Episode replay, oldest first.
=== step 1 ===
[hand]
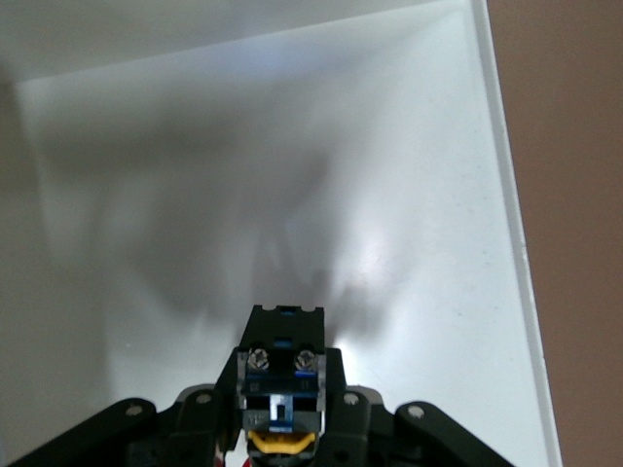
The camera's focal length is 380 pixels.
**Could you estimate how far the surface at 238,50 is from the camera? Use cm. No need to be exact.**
Around 18 cm.

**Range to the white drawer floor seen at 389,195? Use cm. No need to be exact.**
Around 18 cm.

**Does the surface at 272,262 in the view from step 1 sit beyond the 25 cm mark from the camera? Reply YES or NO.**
NO.

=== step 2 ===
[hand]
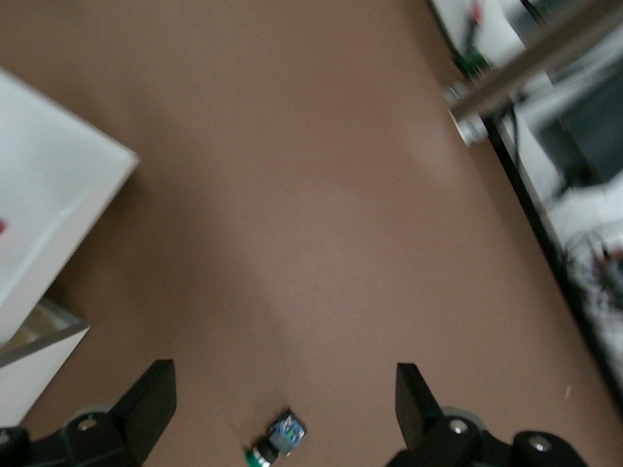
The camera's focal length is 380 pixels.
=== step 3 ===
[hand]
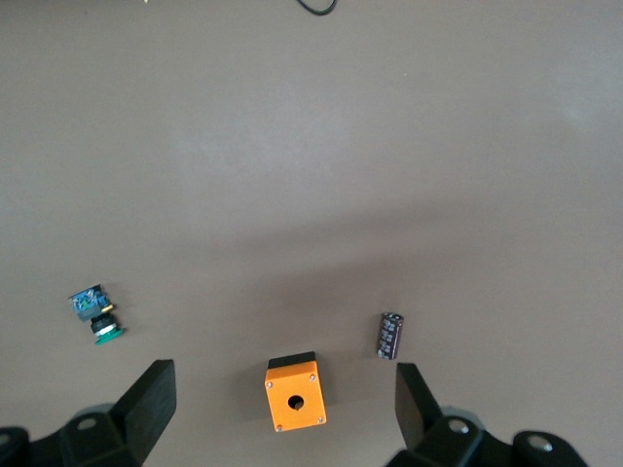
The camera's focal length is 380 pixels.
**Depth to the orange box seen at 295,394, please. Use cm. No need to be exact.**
Around 51 cm.

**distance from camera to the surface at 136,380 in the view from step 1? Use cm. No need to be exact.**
Around 19 cm.

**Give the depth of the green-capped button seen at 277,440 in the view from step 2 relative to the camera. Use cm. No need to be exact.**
Around 47 cm.

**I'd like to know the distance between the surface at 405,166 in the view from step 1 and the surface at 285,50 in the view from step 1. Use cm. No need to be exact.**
Around 8 cm.

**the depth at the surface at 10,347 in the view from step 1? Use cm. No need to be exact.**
Around 19 cm.

